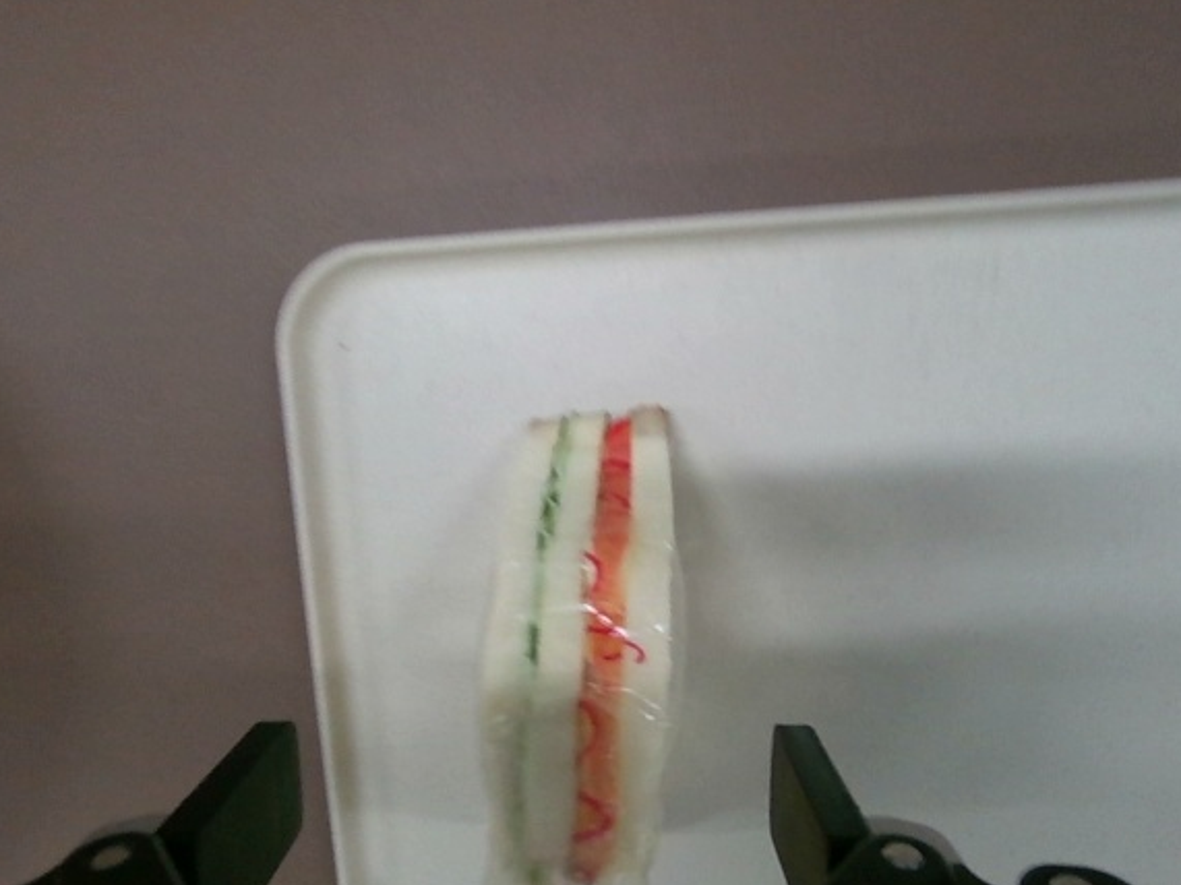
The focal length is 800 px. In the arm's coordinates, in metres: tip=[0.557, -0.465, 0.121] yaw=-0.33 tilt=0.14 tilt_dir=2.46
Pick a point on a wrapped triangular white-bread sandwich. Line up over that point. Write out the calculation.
Wrapped triangular white-bread sandwich: at (578, 666)
Where the gripper would land: (565, 683)
Error right in the picture ≈ 0.002 m
Error up in the picture ≈ 0.003 m
Picture right, in the arm's axes = (cos(yaw), sin(yaw)) = (cos(-0.33), sin(-0.33)) = (0.946, -0.324)
Picture up, in the arm's axes = (-sin(yaw), cos(yaw)) = (0.324, 0.946)
Move = error right × picture right + error up × picture up = 0.002 × (0.946, -0.324) + 0.003 × (0.324, 0.946) = (0.003, 0.002) m
New position = tip + move = (0.557, -0.465) + (0.003, 0.002) = (0.560, -0.463) m
Distance to move = √(0.003² + 0.002²) = 0.004 m
Lined up already (within 0.02 m)? 0.004 < 0.02, so yes
